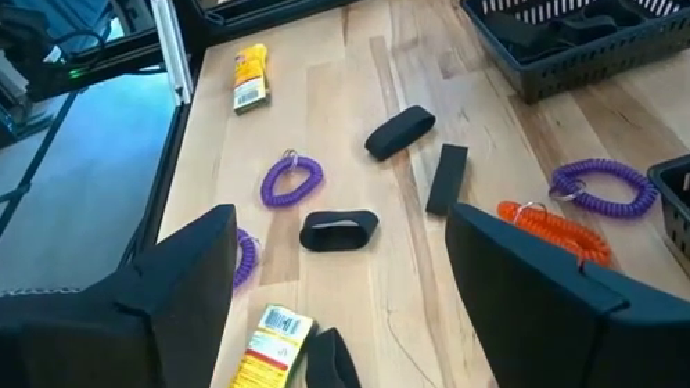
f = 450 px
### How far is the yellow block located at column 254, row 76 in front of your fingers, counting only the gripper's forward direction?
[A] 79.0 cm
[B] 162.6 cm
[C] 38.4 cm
[C] 38.4 cm

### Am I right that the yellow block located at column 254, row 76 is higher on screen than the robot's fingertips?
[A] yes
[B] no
[A] yes

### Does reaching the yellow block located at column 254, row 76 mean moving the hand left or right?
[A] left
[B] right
[A] left

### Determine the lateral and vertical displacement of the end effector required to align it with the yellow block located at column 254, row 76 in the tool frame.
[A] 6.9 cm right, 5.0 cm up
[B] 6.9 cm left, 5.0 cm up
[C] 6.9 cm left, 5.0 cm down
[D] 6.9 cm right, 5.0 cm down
[C] 6.9 cm left, 5.0 cm down

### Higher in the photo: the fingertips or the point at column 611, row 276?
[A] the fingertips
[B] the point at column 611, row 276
[A] the fingertips

